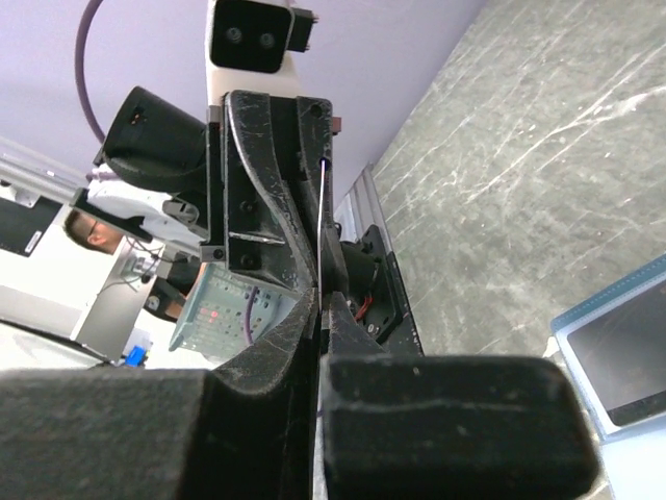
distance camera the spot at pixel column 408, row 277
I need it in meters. 0.475 meters
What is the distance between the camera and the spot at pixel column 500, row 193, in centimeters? 38.8 centimeters
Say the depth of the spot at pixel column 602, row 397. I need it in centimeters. 22.1 centimeters
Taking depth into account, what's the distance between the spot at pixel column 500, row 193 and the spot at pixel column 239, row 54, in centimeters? 26.7 centimeters
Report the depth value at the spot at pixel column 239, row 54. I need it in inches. 9.1 inches
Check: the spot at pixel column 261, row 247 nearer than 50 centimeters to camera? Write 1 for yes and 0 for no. 1
